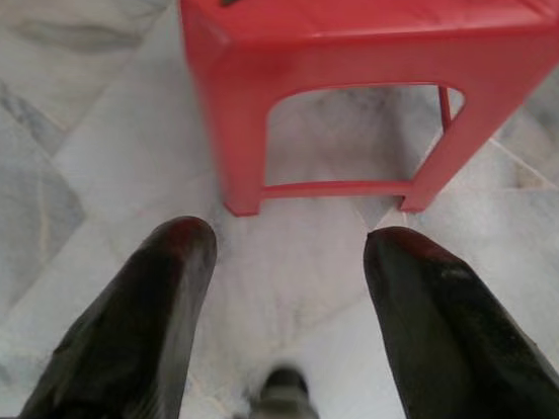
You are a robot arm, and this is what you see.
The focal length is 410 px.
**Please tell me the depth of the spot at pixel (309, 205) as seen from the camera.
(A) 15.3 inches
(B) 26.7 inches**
(B)

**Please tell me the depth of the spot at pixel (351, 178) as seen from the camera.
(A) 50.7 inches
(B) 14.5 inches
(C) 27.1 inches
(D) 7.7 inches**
(C)

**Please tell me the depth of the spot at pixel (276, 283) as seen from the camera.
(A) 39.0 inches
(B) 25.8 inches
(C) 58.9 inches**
(B)

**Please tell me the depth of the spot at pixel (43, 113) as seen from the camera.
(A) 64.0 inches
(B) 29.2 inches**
(B)

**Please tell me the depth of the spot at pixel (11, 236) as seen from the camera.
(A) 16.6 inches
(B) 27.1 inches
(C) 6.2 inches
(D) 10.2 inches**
(B)

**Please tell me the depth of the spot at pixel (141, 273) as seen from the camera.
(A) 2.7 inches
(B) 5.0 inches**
(A)

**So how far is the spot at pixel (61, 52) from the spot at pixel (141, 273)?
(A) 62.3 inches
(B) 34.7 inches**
(B)

